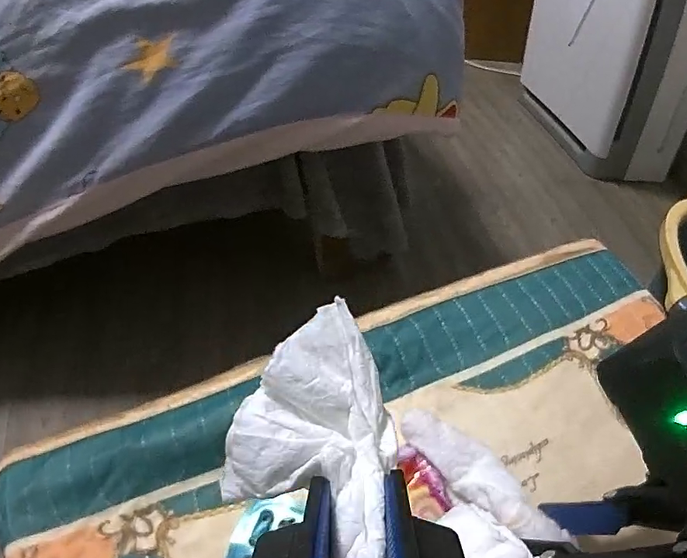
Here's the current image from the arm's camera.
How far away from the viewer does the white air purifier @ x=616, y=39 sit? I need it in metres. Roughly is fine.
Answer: 0.71m from the camera.
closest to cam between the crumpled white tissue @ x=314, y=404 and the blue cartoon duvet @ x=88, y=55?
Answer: Should be the crumpled white tissue.
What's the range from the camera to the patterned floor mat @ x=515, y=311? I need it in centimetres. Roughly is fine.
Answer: About 33cm from the camera.
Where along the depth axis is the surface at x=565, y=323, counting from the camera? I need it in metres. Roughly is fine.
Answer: That's 0.32m.
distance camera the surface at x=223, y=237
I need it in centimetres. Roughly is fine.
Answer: Estimated at 74cm.
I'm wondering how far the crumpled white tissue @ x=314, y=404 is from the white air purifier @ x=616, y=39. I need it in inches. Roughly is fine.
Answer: About 36in, straight-line.
